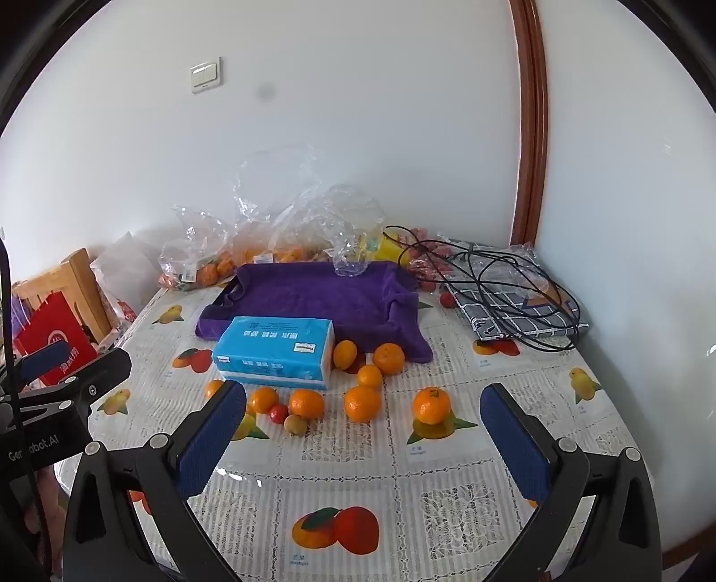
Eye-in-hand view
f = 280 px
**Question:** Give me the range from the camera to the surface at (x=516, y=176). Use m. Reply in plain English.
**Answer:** The surface at (x=516, y=176) sits 0.596 m from the camera.

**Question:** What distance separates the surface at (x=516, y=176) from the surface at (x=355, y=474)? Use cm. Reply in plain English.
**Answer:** In the real scene, the surface at (x=516, y=176) and the surface at (x=355, y=474) are separated by 75.1 cm, point to point.

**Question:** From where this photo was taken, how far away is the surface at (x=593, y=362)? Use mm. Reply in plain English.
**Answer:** The camera is separated from the surface at (x=593, y=362) by 410 mm.

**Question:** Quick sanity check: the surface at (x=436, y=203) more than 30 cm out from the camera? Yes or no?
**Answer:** Yes.

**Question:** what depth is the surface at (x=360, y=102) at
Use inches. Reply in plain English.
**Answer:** In this image, the depth of the surface at (x=360, y=102) is roughly 19.8 in.

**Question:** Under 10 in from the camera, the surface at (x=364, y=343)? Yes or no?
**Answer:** No.

